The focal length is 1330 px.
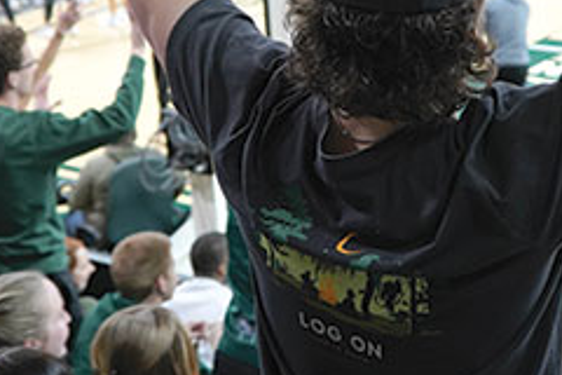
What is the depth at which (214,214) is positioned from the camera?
7.20 m

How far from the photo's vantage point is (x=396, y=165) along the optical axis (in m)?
1.37

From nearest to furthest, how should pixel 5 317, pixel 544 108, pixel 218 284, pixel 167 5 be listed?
pixel 544 108, pixel 167 5, pixel 5 317, pixel 218 284

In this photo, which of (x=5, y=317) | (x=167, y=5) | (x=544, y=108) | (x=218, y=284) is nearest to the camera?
(x=544, y=108)

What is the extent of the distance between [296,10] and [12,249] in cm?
353

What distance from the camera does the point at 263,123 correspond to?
59.5 inches

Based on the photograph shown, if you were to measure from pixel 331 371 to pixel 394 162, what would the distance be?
263 mm

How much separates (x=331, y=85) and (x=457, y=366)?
32cm

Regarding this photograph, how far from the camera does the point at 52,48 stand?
15.7ft

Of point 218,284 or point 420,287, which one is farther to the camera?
point 218,284

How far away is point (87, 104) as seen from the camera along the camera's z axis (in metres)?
11.3

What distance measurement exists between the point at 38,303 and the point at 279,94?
231 centimetres

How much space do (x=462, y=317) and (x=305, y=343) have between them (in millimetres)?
213

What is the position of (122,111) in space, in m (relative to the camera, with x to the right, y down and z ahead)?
(-0.50, -0.24, 4.24)

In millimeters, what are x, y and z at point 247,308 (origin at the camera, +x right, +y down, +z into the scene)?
(-115, 409, 4569)

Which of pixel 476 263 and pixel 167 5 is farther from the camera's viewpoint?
pixel 167 5

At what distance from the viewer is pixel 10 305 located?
3.66 metres

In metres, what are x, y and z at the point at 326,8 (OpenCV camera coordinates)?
(0.05, -0.19, 1.39)

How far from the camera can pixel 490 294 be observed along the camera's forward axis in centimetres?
136

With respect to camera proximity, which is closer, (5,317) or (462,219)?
(462,219)

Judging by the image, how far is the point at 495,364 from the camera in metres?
1.40

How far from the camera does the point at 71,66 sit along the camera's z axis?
12.6 m

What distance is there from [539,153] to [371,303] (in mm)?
247
